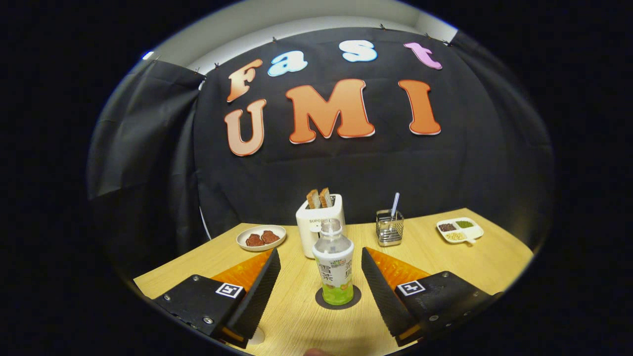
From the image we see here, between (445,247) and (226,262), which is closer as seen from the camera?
(445,247)

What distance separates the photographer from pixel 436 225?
0.410m

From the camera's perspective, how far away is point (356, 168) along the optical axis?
58.6 centimetres

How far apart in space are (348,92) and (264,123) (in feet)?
1.260

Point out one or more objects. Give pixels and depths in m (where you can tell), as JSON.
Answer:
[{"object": "dark round coaster", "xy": [321, 299], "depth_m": 0.232}, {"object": "bottle", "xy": [334, 264], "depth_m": 0.172}, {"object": "desk", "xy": [484, 261]}]

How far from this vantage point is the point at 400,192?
570mm

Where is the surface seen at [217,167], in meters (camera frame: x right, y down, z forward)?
(-0.553, -0.104, 0.741)

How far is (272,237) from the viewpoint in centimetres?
51.5

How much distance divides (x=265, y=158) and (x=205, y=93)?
831mm

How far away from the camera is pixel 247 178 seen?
0.704 metres

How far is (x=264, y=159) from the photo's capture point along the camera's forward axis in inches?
26.21

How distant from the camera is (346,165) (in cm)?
59.2

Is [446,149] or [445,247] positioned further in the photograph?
[446,149]

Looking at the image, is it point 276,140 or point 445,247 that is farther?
point 276,140

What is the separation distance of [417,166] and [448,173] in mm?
161

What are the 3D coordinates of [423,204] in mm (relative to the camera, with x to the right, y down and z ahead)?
(413, 94, 560)

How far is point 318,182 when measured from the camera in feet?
2.057

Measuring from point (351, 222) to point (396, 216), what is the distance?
0.229 metres
